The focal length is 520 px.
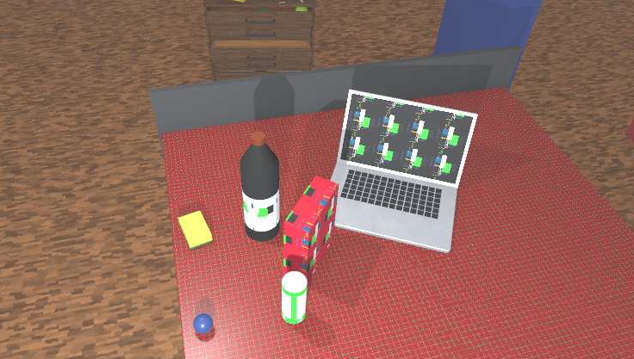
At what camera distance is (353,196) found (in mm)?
1412

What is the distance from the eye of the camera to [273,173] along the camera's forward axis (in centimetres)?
115.8

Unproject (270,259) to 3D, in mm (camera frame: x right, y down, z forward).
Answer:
(-115, 196, 1270)

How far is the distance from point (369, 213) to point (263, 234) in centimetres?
28.9

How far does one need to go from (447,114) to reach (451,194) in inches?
8.58

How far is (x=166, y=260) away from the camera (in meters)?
2.244

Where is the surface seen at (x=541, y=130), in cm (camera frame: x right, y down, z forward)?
(71.5, -15.6, 167.1)

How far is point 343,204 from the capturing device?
1.392 m

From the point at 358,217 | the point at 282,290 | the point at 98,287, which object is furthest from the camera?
the point at 98,287

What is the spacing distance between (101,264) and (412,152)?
4.845 ft

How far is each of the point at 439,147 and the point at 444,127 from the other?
0.057 meters

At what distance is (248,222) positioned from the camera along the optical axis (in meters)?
1.273

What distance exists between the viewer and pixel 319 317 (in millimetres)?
1166

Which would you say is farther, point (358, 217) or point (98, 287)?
point (98, 287)

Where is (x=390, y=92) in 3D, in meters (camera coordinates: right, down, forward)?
(0.242, -0.285, 1.712)

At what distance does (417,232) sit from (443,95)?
0.641 m

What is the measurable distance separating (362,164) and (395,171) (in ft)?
0.320

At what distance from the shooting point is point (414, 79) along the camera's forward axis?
5.581 ft

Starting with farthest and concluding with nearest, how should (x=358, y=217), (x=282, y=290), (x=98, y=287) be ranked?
1. (x=98, y=287)
2. (x=358, y=217)
3. (x=282, y=290)

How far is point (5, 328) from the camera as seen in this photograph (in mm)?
1987

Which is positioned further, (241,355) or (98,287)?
(98,287)

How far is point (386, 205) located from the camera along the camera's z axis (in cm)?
139.6
